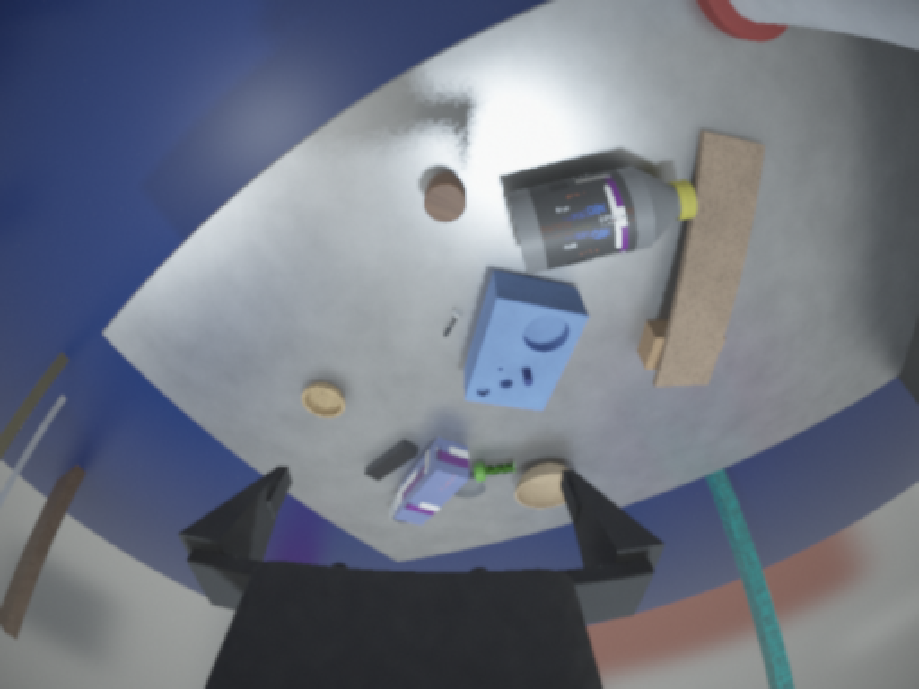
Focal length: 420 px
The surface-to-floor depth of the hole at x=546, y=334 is 1.2 cm.
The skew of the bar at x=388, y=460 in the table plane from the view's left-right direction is 48 deg.
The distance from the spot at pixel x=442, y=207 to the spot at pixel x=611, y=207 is 11.7 cm.
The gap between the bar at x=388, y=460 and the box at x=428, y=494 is 1.3 cm.
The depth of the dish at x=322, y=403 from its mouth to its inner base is 0.9 cm.
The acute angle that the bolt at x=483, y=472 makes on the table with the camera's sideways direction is 13 deg.
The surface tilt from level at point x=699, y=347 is 8 deg.
